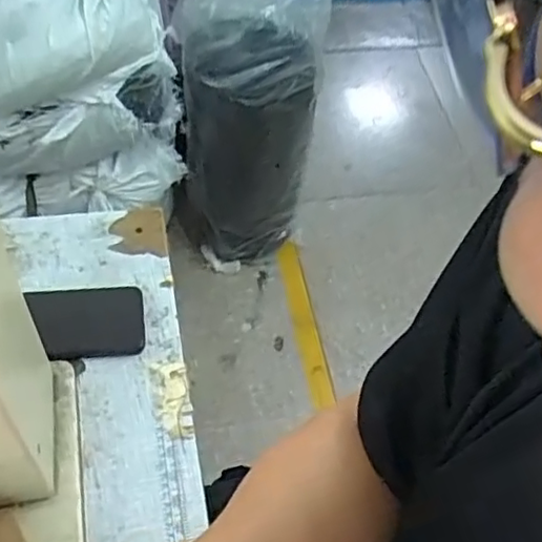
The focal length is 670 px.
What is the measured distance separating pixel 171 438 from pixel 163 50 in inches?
31.98

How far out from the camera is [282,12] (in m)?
1.13

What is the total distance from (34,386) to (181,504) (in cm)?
20.3

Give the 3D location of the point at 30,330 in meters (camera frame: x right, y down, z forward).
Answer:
(-0.260, 0.064, 0.712)

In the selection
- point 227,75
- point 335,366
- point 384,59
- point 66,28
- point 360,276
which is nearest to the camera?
point 66,28

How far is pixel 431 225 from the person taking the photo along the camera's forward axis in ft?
6.39

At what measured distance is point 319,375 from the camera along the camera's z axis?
5.062 ft

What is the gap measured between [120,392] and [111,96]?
69.2 cm

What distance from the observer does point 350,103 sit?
81.69 inches

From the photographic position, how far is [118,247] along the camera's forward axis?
2.649ft

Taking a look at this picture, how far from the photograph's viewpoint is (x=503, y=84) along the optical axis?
225.1 centimetres

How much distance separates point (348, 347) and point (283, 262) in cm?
27.1

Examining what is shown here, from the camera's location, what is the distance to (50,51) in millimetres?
1132

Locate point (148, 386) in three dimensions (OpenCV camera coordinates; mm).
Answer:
(-131, 123, 708)

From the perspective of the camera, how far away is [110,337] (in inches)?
28.97

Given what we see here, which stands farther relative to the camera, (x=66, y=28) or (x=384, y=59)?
(x=384, y=59)

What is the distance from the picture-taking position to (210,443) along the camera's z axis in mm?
1472

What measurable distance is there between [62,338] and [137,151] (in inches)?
27.86

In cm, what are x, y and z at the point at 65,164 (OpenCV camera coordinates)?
(-40.4, -20.9, 131.4)

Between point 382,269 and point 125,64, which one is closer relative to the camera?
point 125,64

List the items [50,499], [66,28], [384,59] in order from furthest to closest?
[384,59]
[66,28]
[50,499]

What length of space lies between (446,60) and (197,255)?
3.618 feet

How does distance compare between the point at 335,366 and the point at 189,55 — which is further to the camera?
the point at 335,366
